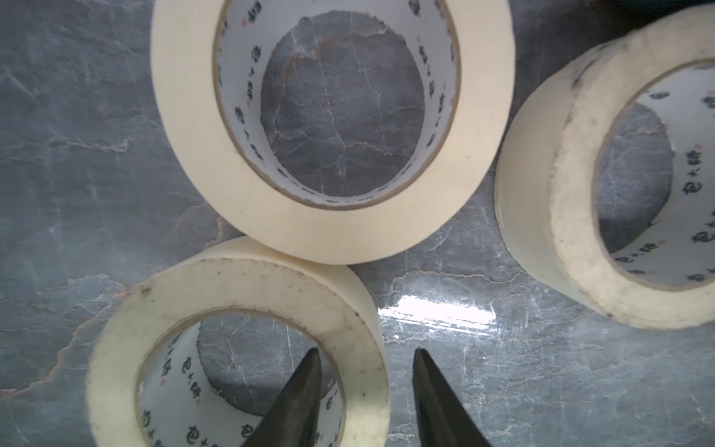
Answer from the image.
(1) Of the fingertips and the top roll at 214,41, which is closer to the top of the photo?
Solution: The top roll at 214,41 is nearer the top of the photo than the fingertips.
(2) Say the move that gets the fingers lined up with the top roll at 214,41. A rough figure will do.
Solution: Correction is 0.05 m to the left and 0.10 m up.
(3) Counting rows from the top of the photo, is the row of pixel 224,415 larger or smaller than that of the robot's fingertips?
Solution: The row number is larger for pixel 224,415.
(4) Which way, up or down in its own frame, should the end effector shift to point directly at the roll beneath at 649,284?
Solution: In the end effector's frame, pointing straight at the roll beneath at 649,284 requires the gripper to move up.
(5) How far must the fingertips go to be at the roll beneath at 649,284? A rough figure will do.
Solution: About 0.12 m straight-line.
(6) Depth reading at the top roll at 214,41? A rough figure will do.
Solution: Roughly 0.08 m from the viewpoint.
